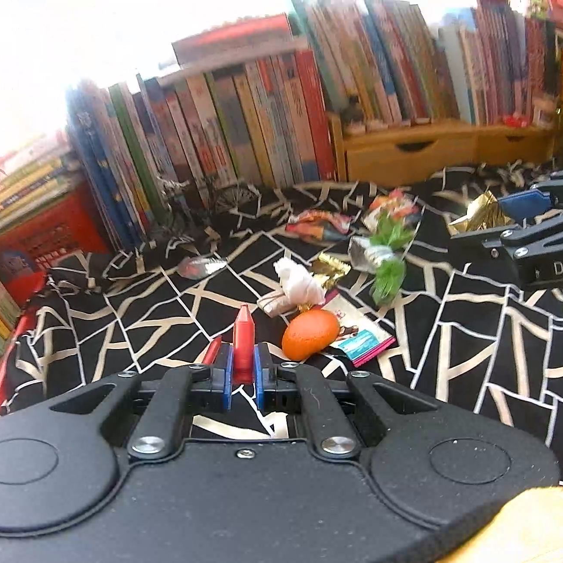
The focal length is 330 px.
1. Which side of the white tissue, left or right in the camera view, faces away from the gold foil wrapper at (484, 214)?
Left.
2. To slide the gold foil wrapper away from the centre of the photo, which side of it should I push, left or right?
Left.
